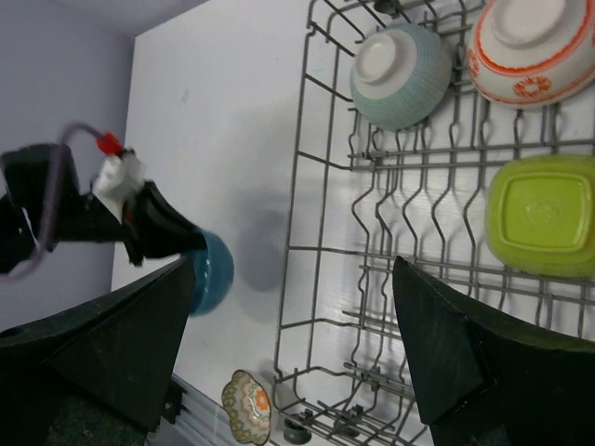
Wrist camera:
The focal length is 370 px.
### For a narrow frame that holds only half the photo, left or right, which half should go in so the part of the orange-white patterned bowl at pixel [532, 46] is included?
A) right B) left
A) right

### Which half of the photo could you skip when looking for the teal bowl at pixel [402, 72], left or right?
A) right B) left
B) left

